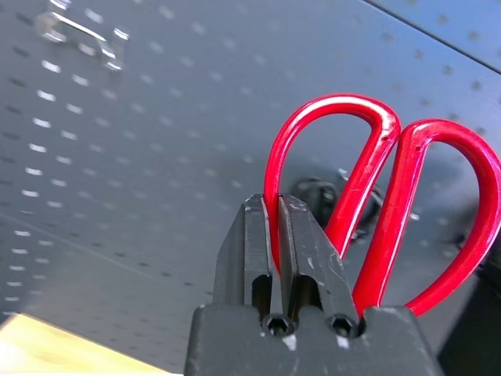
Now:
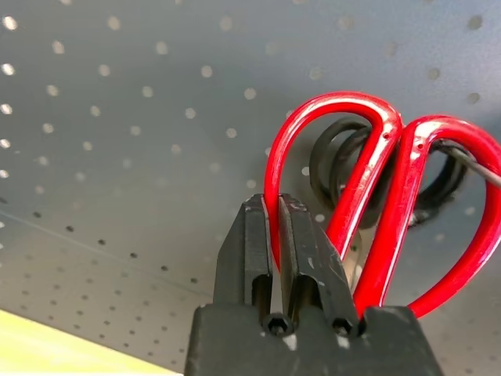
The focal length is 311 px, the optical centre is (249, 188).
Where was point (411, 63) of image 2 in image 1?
[338, 130]
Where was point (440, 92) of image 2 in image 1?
[358, 147]
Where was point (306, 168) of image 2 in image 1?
hidden
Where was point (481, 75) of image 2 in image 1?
hidden
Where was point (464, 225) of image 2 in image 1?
hidden
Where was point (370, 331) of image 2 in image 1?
on the gripper
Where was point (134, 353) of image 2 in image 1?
[151, 355]
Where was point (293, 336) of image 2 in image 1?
on the gripper
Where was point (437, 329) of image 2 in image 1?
hidden
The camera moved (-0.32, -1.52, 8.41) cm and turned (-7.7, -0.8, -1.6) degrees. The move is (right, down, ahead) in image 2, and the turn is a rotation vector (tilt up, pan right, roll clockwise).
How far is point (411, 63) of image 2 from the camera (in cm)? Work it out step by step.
In image 1: (338, 130)
Lens distortion: small
Without the rotation = (338, 130) rotated by (7.7, 0.8, 1.6) degrees = (348, 88)
Shift in x = 348 − 411 = -63 px
Pixels from centre = 348 − 249 = 99 px
Depth = (focal length × move right − pixels from centre × move ahead) / shift = (311 × (-0.32) − 99 × 8.41) / (-63) = (-99.52 − 832.59) / (-63) = -932.11 / (-63) = 14.8 cm
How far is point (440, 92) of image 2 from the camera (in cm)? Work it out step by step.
In image 1: (358, 147)
Lens distortion: small
Without the rotation = (358, 147) rotated by (7.7, 0.8, 1.6) degrees = (368, 106)
Shift in x = 368 − 440 = -72 px
Pixels from centre = 368 − 249 = 119 px
Depth = (focal length × move right − pixels from centre × move ahead) / shift = (311 × (-0.32) − 119 × 8.41) / (-72) = (-99.52 − 1000.79) / (-72) = -1100.31 / (-72) = 15.3 cm
